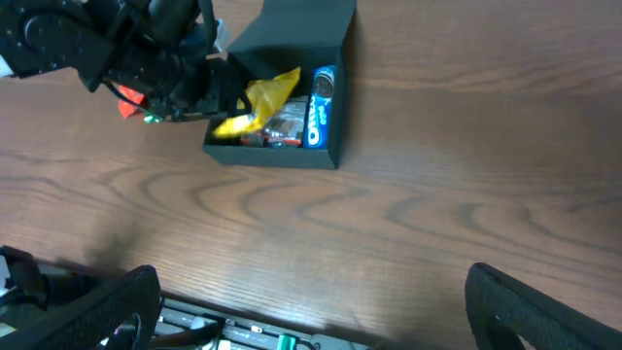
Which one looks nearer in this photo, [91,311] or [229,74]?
[91,311]

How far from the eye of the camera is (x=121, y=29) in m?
0.28

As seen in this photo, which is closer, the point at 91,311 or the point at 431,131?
the point at 91,311

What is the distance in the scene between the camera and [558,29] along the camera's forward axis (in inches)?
19.36

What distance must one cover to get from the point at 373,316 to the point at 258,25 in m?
0.54

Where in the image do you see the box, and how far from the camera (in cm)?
[292,156], 47.9 cm

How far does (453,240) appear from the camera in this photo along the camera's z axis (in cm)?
42.6

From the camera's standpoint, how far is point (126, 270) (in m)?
0.53

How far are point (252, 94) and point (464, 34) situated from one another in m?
0.37

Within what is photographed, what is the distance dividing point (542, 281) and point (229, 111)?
1.444ft

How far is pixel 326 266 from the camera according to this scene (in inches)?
17.87

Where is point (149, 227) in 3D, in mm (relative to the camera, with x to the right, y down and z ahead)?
(-276, 95, 546)

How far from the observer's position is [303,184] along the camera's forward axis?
0.51 metres

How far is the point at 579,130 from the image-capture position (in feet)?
1.42

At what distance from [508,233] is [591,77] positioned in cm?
26.8

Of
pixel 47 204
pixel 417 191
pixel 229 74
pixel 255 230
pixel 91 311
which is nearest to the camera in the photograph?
pixel 91 311

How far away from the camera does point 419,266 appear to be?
0.42 metres

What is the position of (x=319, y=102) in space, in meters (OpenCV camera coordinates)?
(0.018, -0.112, 0.497)
